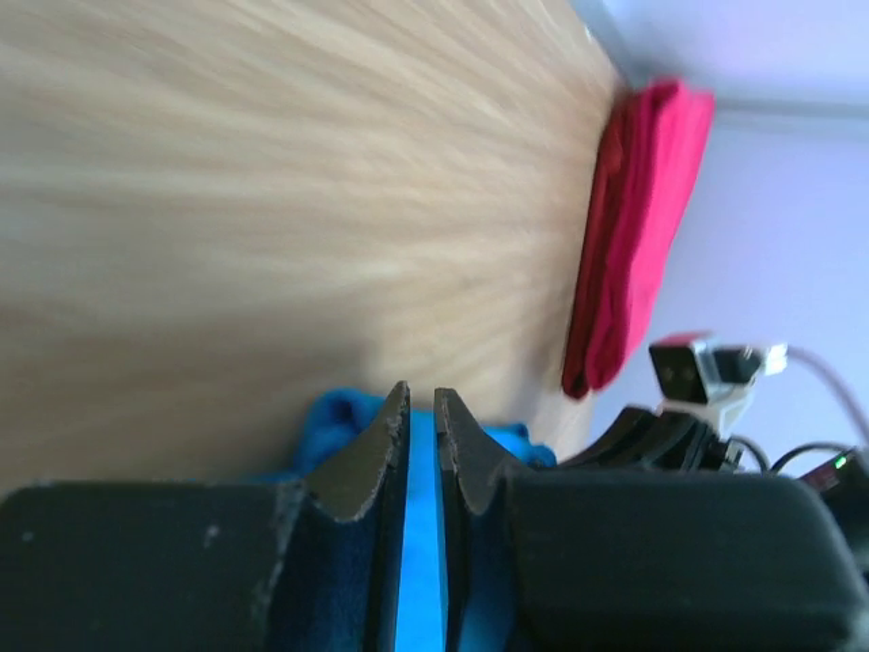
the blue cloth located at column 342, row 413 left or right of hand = left
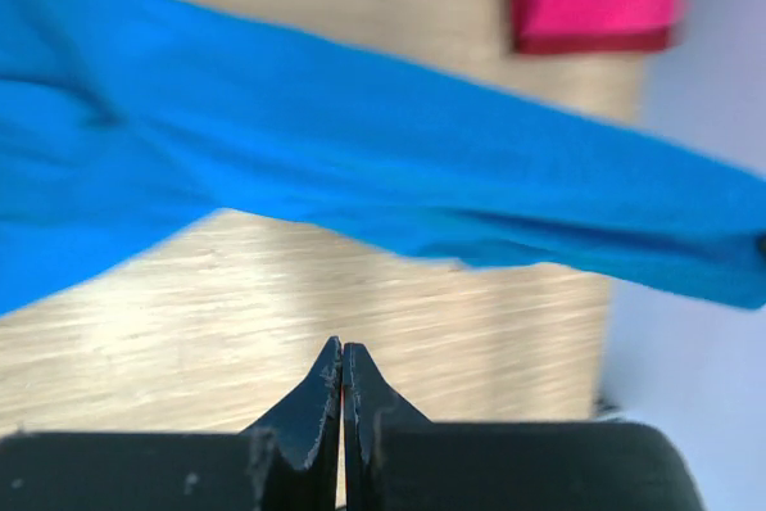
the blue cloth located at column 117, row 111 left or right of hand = left
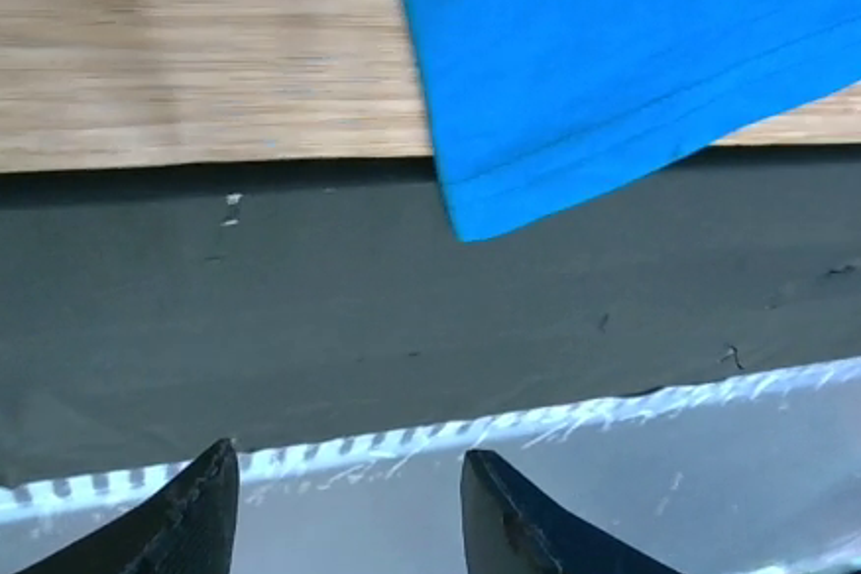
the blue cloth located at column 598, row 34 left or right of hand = right
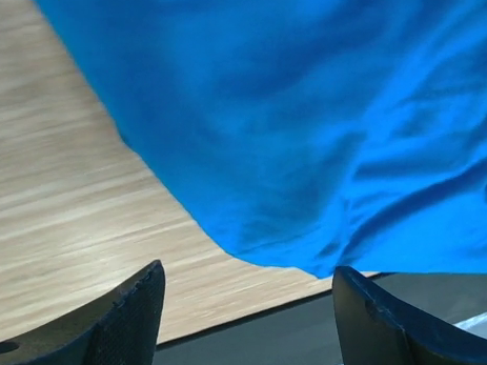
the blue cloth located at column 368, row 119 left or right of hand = right
